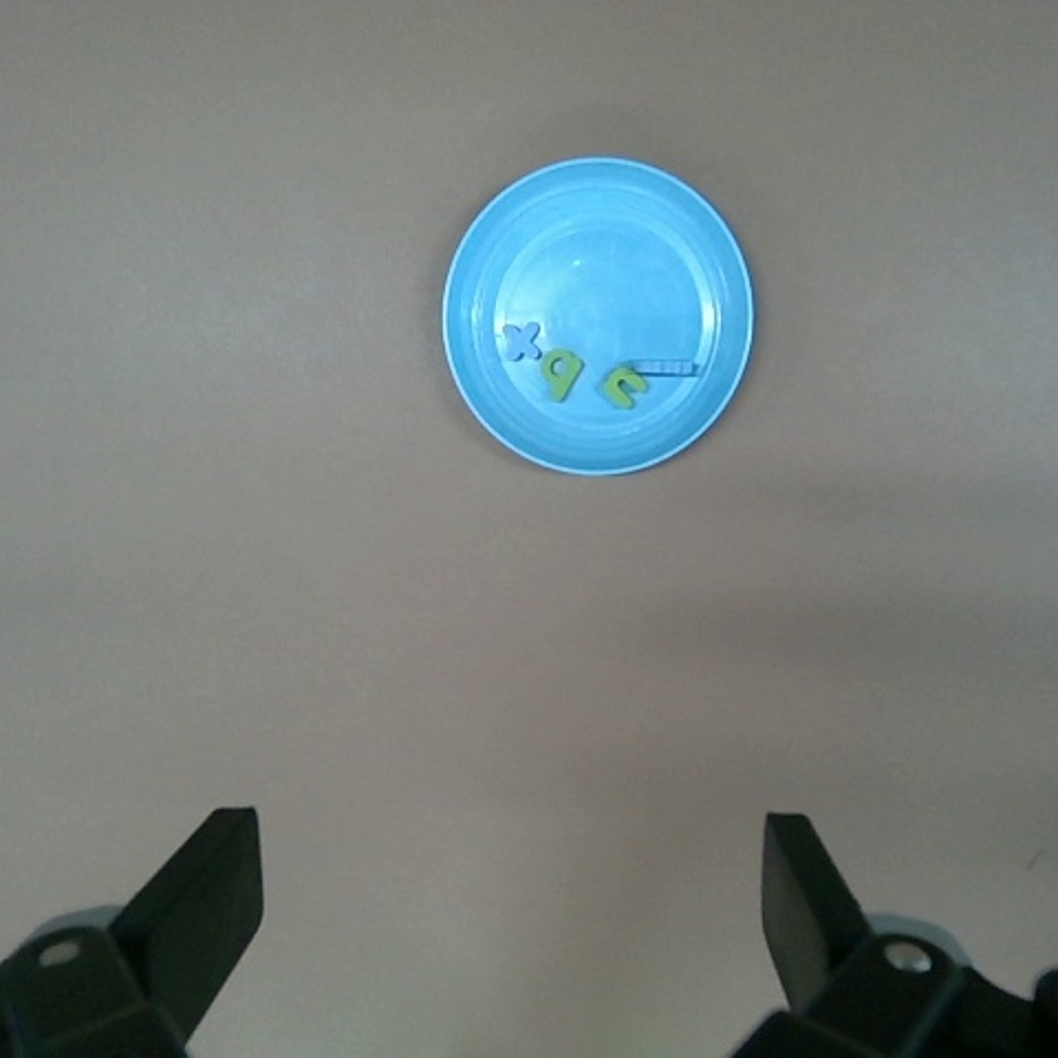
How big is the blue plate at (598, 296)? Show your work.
Actual size: about 19.7 cm
Edges: (598, 159), (598, 472)
Size in pixels = 472 - 159 = 313 px
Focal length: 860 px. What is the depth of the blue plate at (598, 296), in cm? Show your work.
Depth = focal length * actual size / size in pixels = 860 * 19.7 / 313 = 54.1 cm
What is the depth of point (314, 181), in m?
0.563
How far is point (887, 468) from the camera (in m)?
0.584
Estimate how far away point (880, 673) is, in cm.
60.9
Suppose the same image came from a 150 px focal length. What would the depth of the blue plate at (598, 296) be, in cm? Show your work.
Depth = focal length * actual size / size in pixels = 150 * 19.7 / 313 = 9.4 cm
